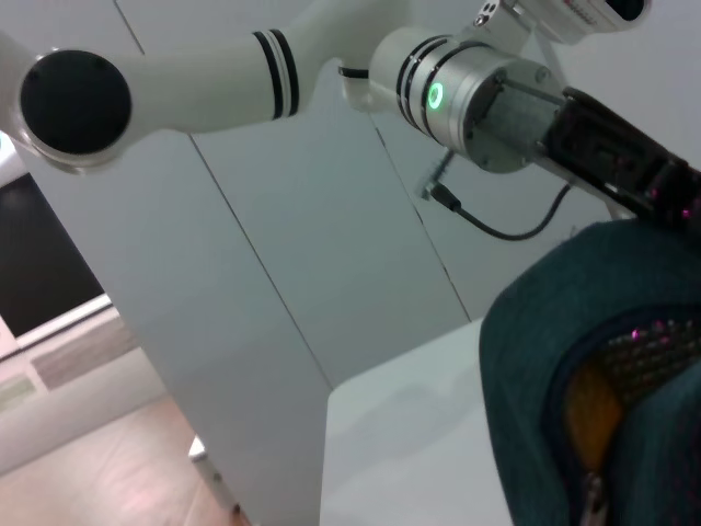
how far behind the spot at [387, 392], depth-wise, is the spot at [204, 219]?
~2.4 ft
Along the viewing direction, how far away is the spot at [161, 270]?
~4.5 ft
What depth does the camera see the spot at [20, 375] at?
~11.9 ft
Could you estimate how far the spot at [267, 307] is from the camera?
~4.6 ft
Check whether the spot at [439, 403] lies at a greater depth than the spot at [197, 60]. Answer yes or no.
yes
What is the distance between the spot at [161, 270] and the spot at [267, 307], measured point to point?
~0.8 ft
